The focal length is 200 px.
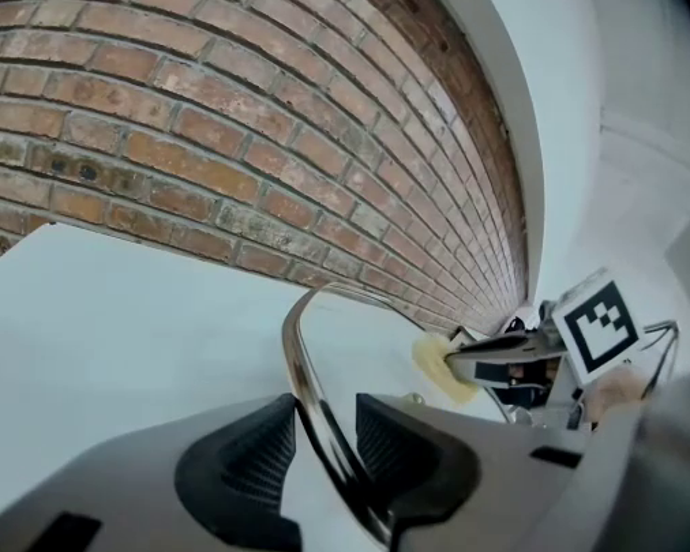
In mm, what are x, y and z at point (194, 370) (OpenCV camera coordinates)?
(-112, 69, 121)

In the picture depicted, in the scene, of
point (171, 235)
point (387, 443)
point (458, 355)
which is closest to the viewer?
point (387, 443)

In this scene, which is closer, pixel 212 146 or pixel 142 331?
pixel 142 331

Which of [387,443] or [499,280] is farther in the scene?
[499,280]

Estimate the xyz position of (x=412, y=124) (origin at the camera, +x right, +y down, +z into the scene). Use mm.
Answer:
(156, -342, 410)

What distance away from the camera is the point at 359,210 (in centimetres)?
46.1

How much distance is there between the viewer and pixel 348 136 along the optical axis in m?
0.364

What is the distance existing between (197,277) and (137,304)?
3.37 inches

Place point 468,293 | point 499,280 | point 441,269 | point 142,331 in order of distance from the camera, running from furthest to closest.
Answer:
1. point 499,280
2. point 468,293
3. point 441,269
4. point 142,331

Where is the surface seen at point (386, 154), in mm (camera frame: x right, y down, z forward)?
(93, -265, 421)

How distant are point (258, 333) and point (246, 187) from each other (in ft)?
0.858

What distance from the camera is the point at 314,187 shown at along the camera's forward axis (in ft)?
1.258

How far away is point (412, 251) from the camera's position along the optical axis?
631 millimetres

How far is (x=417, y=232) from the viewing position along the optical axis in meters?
0.598

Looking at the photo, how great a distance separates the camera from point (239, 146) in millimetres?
283

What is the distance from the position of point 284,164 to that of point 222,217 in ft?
0.472

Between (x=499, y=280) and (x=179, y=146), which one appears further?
(x=499, y=280)

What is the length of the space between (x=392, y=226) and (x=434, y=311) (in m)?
0.595

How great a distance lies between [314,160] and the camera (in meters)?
0.357

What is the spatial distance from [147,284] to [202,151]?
0.234m

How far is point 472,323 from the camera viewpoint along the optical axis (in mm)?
1468

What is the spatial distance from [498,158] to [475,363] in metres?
0.784

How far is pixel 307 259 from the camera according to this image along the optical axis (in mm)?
460
